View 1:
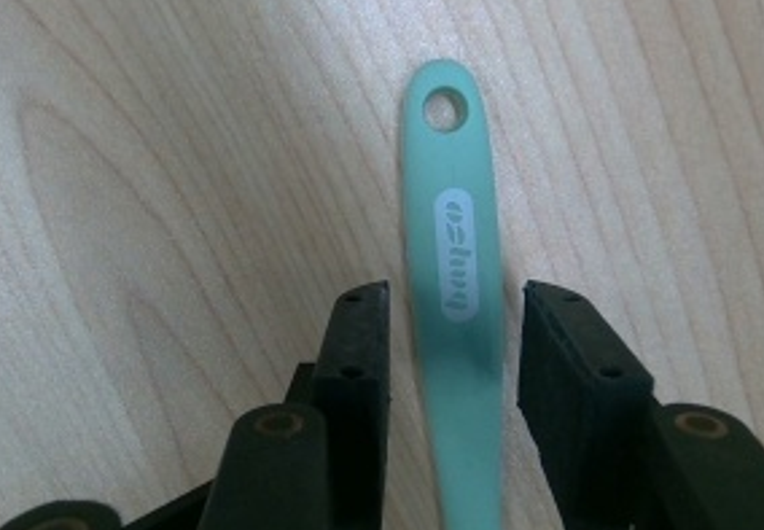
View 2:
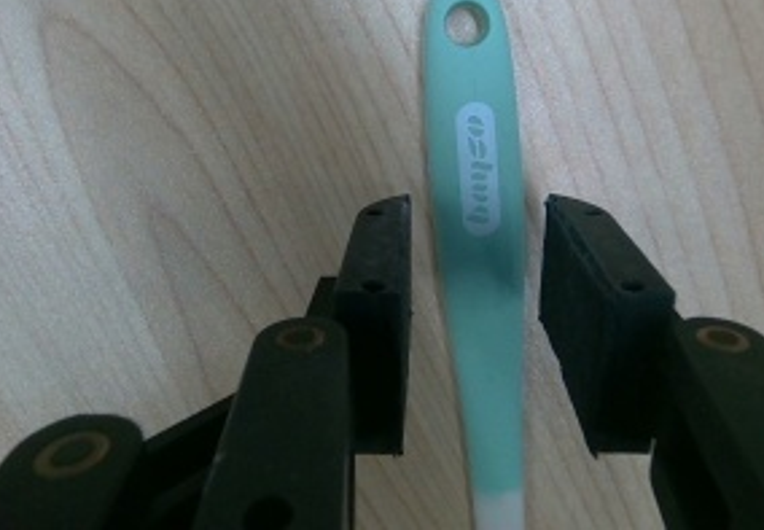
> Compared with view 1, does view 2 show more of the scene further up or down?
down
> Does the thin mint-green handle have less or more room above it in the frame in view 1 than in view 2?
more
